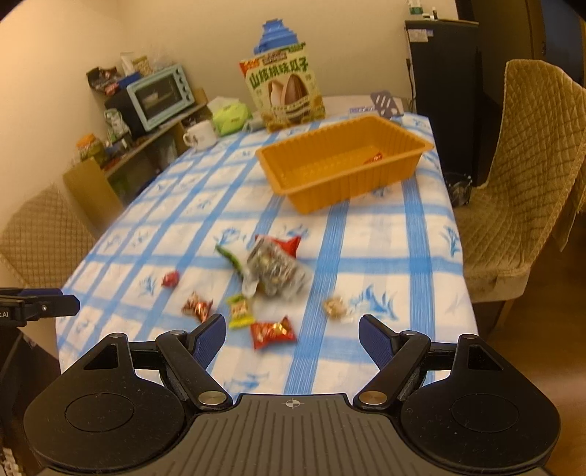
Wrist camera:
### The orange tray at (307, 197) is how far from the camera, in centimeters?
41.1 centimeters

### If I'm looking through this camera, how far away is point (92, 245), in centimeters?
107.0 centimeters

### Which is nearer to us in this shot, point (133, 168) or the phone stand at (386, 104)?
the phone stand at (386, 104)

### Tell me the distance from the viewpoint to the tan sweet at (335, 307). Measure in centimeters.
29.4 centimeters

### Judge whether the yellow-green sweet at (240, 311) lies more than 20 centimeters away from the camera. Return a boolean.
true

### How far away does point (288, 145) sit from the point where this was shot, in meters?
0.535 meters

